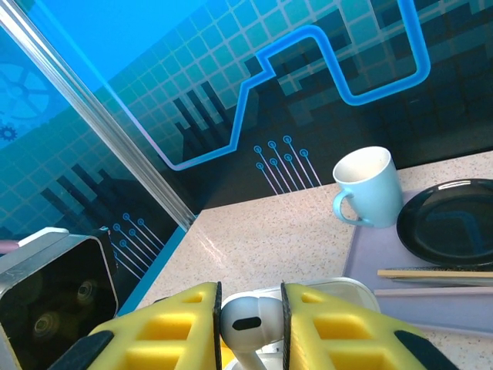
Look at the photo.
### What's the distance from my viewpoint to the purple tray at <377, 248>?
0.431 m

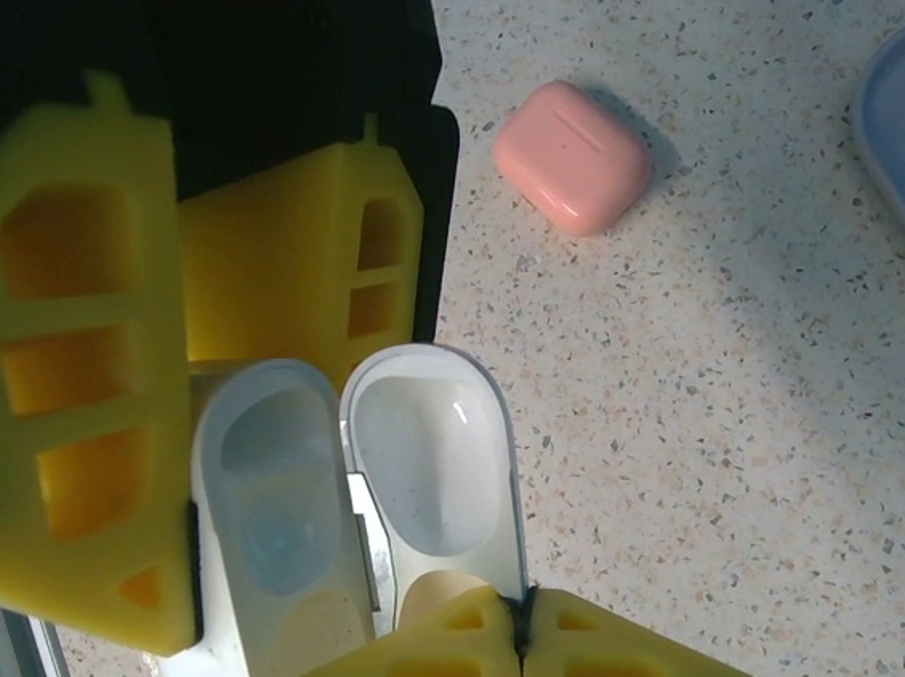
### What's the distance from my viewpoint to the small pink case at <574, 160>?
0.233 m

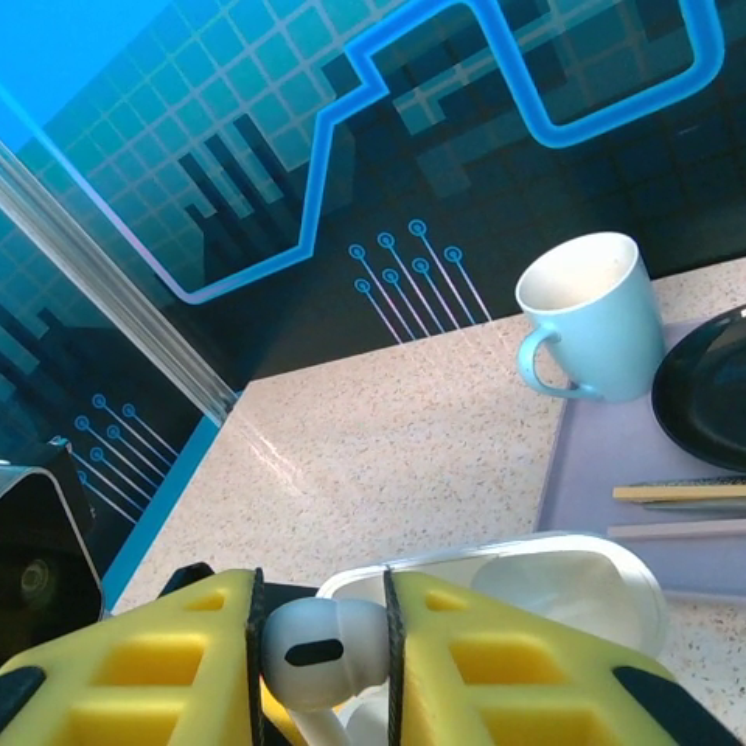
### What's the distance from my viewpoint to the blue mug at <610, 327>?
0.396 m

